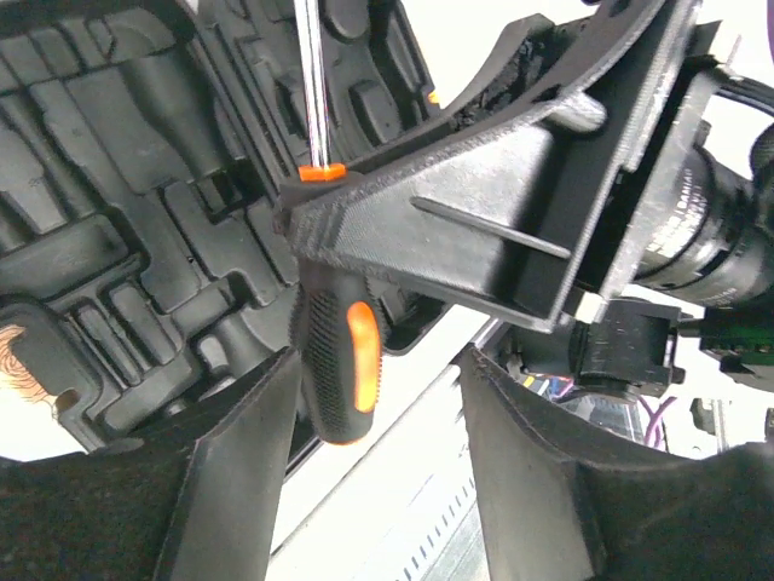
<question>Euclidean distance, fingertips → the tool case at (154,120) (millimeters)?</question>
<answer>Estimated at 171 millimetres.</answer>
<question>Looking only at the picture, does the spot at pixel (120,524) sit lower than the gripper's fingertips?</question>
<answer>Yes.</answer>
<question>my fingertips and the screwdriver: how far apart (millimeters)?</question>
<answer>Looks like 18 millimetres.</answer>
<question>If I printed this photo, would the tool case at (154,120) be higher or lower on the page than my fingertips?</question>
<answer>In the photo, the tool case at (154,120) appears higher than the fingertips.</answer>
